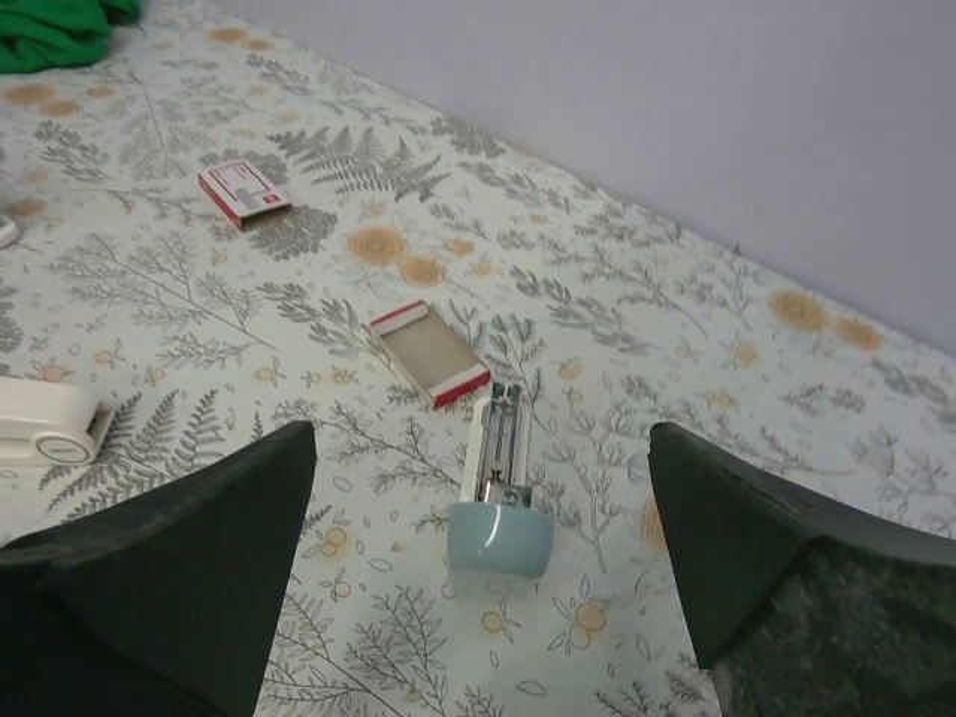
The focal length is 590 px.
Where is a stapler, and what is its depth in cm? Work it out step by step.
Position in the image: (54, 424)
Endpoints: (57, 384), (57, 463)
Span in pixels = 463 − 384 = 79 px
Physical span ≈ 3.7 cm
Depth = focal length × physical span / span in pixels = 590 × 3.7 / 79 = 27.6 cm
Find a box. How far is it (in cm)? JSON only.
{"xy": [241, 190], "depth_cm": 40.7}
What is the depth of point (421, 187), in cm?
45.1
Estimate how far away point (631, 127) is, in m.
0.43
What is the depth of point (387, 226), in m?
0.42
